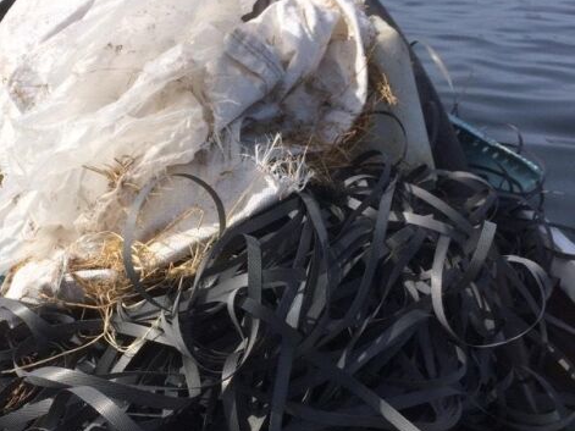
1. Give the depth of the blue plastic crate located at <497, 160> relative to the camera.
Roughly 2.20 m
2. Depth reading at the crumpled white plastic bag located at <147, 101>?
Roughly 1.62 m
